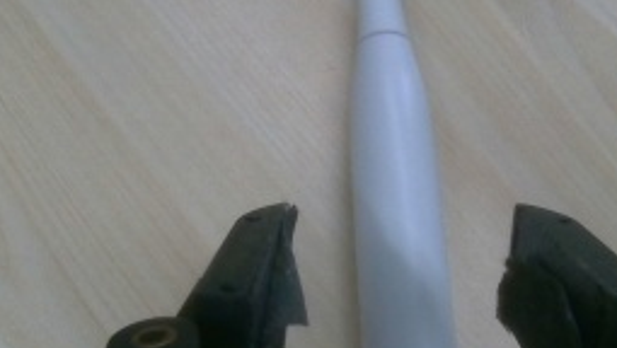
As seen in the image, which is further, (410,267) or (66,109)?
(66,109)

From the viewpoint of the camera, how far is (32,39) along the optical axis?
0.172 meters

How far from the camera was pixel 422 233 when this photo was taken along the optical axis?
142mm

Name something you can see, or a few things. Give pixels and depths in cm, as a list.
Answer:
- toothbrush handle (398, 218): 14.3 cm

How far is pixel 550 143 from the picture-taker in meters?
0.170

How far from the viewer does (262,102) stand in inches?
6.67

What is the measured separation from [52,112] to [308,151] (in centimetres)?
7.7

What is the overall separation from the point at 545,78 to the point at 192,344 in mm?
157

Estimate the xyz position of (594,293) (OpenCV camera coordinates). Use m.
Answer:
(0.039, 0.016, 0.068)

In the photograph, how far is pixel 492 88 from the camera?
0.175 m

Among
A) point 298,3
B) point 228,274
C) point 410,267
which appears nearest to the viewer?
point 228,274

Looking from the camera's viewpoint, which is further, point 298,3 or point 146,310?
point 298,3

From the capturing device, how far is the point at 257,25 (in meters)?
0.177

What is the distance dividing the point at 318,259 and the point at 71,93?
90 mm

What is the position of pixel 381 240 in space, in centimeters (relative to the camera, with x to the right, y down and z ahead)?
(2.0, 1.8, 14.3)

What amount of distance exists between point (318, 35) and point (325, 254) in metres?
0.073

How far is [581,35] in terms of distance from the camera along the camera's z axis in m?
0.182

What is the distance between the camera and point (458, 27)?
0.592ft
